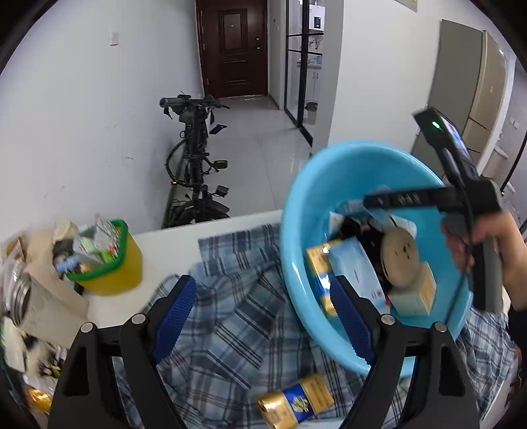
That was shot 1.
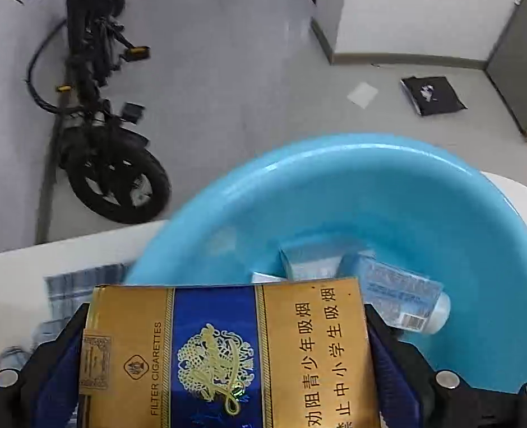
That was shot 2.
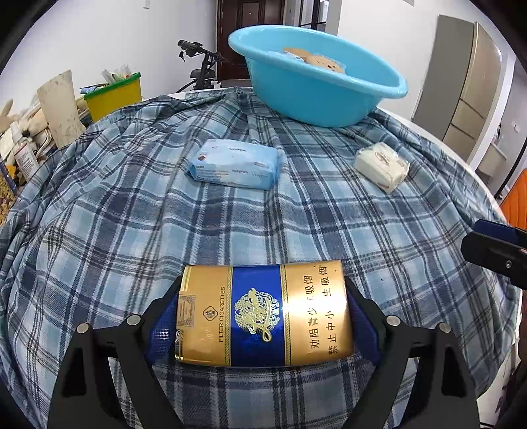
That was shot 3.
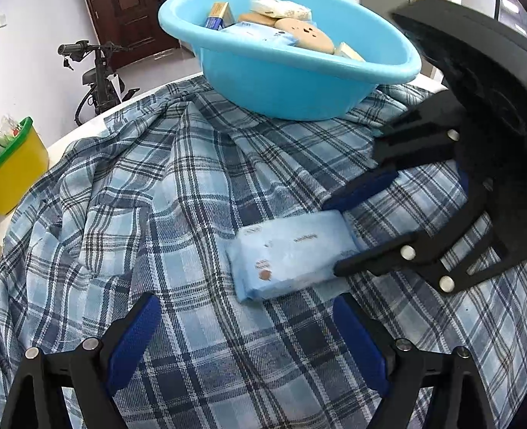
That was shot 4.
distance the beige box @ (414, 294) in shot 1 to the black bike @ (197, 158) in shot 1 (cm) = 91.3
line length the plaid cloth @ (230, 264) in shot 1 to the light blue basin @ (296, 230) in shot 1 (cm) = 17.2
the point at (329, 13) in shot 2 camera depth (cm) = 135.2
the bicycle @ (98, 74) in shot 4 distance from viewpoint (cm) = 63.4
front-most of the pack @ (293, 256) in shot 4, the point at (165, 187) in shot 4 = pack @ (293, 256) in shot 4
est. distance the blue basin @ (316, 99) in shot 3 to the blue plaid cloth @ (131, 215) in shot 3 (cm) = 25.6
